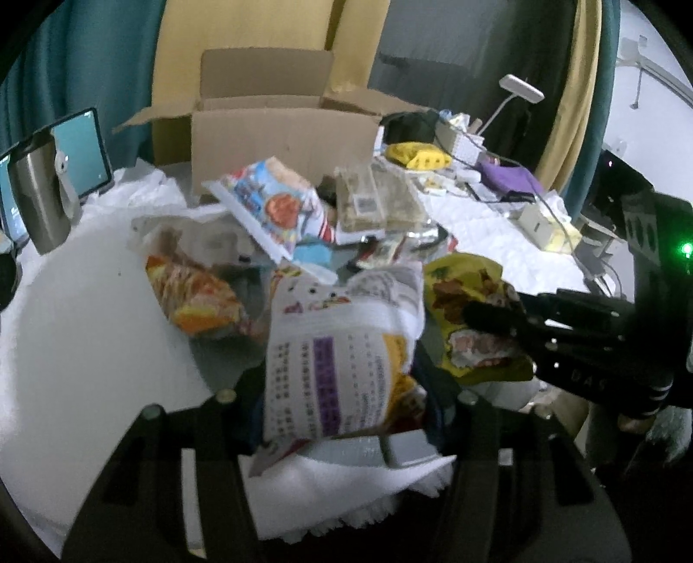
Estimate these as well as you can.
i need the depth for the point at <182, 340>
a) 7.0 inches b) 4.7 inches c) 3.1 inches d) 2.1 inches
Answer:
a) 7.0 inches
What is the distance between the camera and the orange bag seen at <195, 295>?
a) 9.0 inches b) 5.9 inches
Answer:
b) 5.9 inches
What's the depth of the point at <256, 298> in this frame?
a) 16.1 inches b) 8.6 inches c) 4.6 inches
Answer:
b) 8.6 inches
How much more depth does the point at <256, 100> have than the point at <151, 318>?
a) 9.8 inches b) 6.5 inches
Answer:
a) 9.8 inches
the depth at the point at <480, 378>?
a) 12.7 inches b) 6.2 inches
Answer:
b) 6.2 inches
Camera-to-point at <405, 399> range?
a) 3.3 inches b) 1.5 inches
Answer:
a) 3.3 inches
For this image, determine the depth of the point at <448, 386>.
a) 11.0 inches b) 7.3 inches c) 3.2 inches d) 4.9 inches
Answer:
c) 3.2 inches
